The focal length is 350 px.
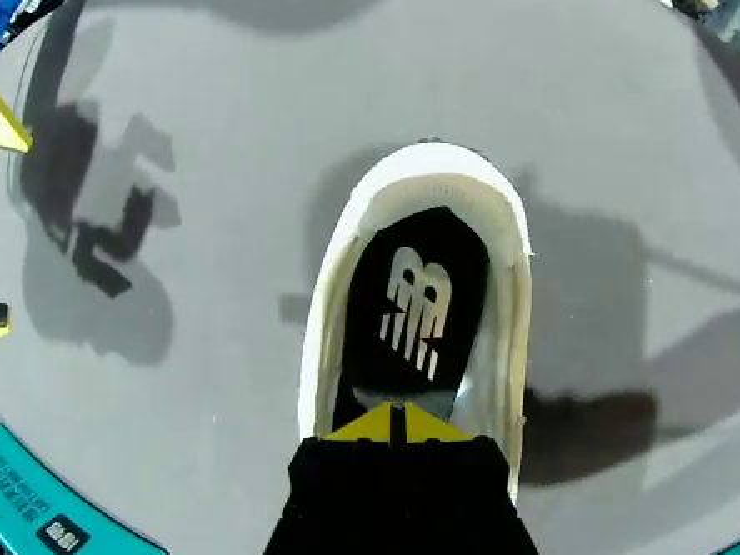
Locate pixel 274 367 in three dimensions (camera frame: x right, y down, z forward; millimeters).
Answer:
(-61, 55, 210)

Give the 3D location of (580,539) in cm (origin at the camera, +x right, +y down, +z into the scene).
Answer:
(16.6, 22.1, 19.3)

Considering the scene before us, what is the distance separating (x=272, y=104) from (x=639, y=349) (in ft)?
0.966

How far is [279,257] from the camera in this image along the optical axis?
20.6 cm

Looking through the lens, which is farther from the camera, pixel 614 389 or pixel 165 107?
pixel 165 107

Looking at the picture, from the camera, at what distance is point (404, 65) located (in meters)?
0.194

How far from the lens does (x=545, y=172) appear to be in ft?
0.615

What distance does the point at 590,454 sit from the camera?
191mm

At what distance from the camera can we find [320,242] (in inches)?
8.01

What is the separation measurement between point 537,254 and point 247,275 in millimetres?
175

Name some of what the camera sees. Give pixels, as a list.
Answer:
- insole [419,305]

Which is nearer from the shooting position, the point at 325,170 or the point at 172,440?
the point at 325,170

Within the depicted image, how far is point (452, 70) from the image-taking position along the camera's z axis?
0.625 ft

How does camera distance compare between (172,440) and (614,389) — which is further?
(172,440)

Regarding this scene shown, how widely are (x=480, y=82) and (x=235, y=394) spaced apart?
0.254 m

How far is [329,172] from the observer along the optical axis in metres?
0.201

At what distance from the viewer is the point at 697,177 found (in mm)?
172

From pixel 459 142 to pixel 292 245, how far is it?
0.379 feet
